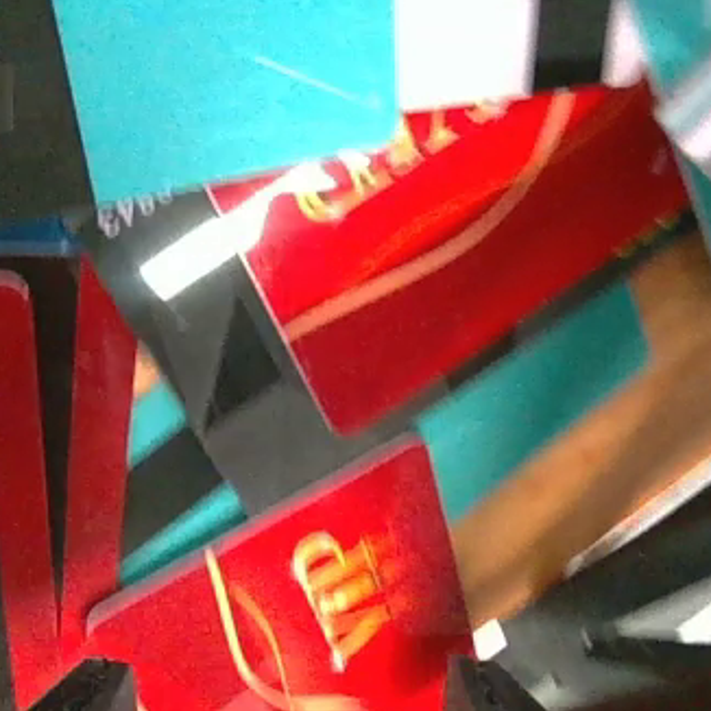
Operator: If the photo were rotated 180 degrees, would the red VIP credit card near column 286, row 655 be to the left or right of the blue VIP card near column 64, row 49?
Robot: left
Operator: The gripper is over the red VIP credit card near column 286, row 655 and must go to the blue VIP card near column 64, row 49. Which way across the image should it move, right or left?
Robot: left
